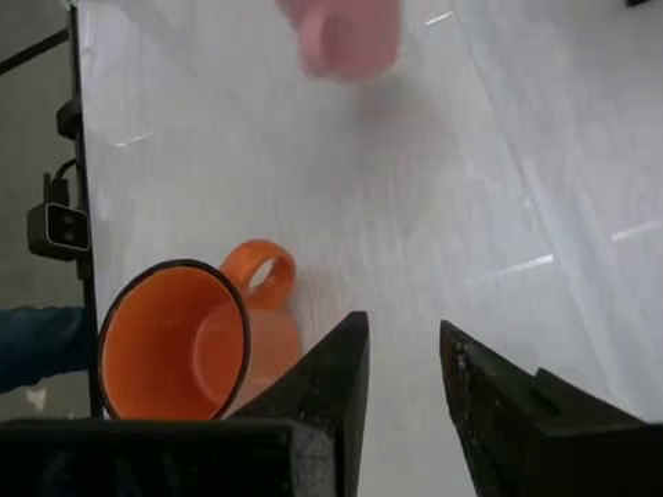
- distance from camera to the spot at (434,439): 30 cm.
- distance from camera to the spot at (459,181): 34 cm.
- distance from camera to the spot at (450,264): 33 cm.
